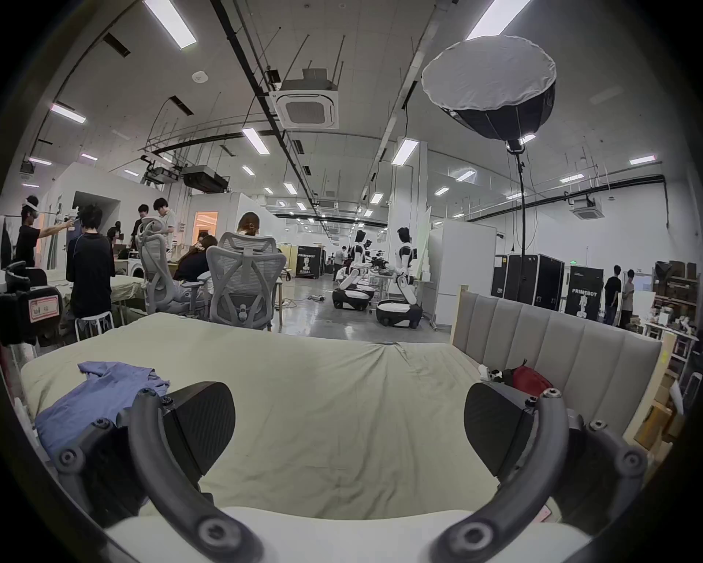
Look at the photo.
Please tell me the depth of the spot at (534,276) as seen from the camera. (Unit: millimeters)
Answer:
2821 millimeters
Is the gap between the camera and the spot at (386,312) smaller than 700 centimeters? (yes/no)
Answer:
Yes
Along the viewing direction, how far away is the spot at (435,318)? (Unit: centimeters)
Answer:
312.0 centimeters
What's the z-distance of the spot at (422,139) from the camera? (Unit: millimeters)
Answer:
5167 millimeters
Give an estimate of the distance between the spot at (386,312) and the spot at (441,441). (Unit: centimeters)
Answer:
262.1 centimeters
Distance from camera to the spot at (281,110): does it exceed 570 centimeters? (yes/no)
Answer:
No
